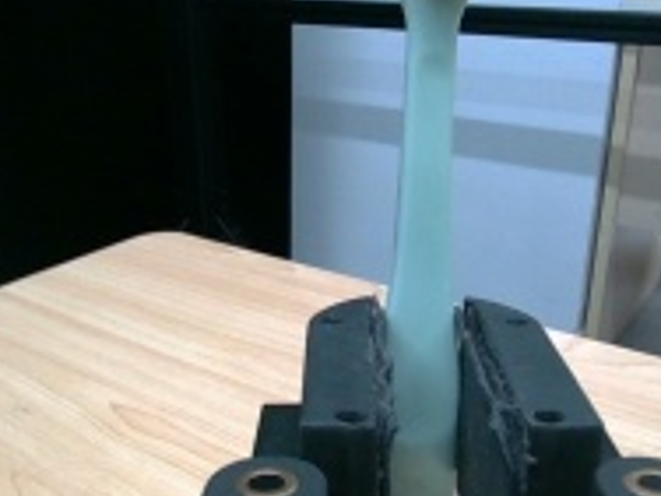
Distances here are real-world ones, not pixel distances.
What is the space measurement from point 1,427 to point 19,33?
1.27 m

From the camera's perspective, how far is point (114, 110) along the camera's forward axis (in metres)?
1.60

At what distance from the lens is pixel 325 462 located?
7.6 centimetres

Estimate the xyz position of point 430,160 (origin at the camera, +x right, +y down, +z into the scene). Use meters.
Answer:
(0.013, -0.011, 0.100)

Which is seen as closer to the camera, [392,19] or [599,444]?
[599,444]

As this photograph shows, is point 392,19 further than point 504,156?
No

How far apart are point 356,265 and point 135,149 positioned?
0.55m

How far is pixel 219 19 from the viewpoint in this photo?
1.46 m

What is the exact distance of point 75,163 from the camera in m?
1.57

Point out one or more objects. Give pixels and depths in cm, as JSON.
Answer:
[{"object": "pale green plastic toothbrush", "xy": [423, 226], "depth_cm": 10.0}]

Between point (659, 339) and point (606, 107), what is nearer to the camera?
point (606, 107)

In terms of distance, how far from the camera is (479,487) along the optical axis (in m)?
0.09

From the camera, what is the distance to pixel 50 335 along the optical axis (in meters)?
0.41

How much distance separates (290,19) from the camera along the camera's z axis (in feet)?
4.42

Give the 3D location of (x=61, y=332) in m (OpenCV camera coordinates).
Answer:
(-0.143, 0.046, 0.409)

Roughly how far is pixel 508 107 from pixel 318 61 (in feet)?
1.43

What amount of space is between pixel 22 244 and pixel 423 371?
1573 mm

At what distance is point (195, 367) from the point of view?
14.59 inches
